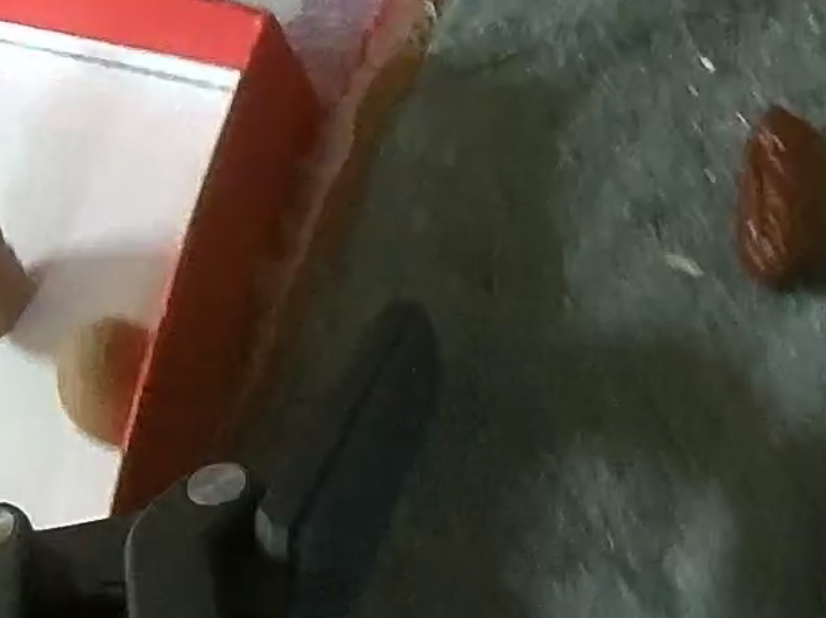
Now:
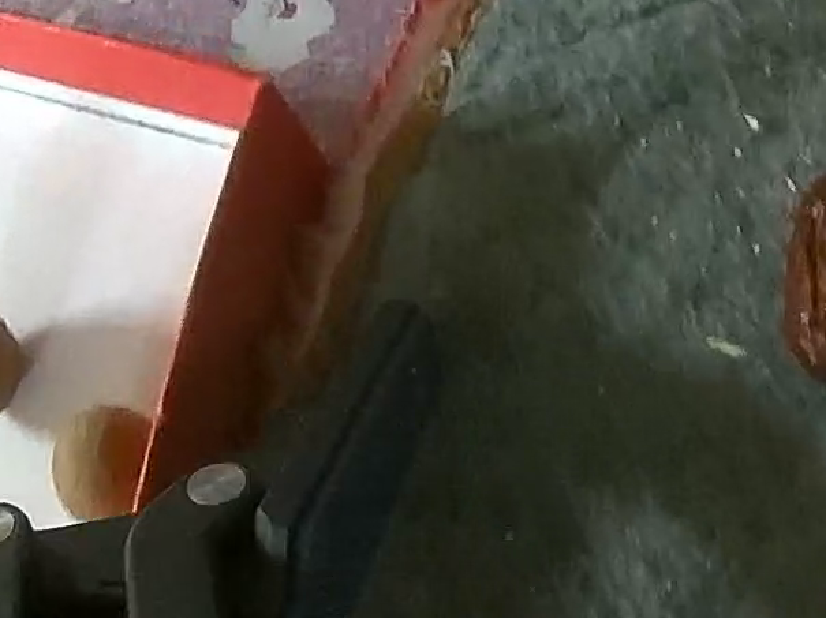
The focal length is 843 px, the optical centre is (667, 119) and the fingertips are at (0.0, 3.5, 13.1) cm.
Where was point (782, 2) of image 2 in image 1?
out of view
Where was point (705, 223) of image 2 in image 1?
[664, 152]
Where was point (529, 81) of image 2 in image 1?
[505, 25]
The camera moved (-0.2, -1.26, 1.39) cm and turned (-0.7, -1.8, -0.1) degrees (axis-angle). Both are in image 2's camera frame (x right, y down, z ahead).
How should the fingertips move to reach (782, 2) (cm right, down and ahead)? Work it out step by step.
Same point in image 1: out of view, so can't triangulate
Depth ≈ 14.8 cm
Right of the camera = (x − centre x) × depth / focal length = (782 − 667) × 14.8 / 843 = 2.0 cm
Down from the camera = (y − centre y) × depth / focal length = (2 − 119) × 14.8 / 843 = -2.1 cm
Offset = (right, down, depth) − fingertips = (2.0, -2.1, 14.8) − (0.0, 3.5, 13.1) = (2.0, -5.6, 1.7) cm
If I closed now, would that point be between the fingertips? no
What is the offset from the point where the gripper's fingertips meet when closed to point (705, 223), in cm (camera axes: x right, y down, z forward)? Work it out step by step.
Same point in image 1: (664, 152)
Lens distortion: small
Without the rotation = (664, 152) rotated by (0.7, 1.8, 0.1) degrees = (690, 142)
Disparity in y = 142 − 223 = -81 px
Pixels from centre = 142 − 119 = 23 px
Depth = (focal length × move down − pixels from centre × move ahead) / disparity = (843 × (-1.26) − 23 × 1.39) / (-81) = (-1062.18 − 31.97) / (-81) = -1094.15 / (-81) = 13.5 cm
Right of the camera = (x − centre x) × depth / focal length = (705 − 667) × 13.5 / 843 = 0.6 cm
Down from the camera = (y − centre y) × depth / focal length = (223 − 119) × 13.5 / 843 = 1.7 cm
Offset = (right, down, depth) − fingertips = (0.6, 1.7, 13.5) − (0.0, 3.5, 13.1) = (0.6, -1.8, 0.4) cm
If I closed now, would that point be between the fingertips? maybe
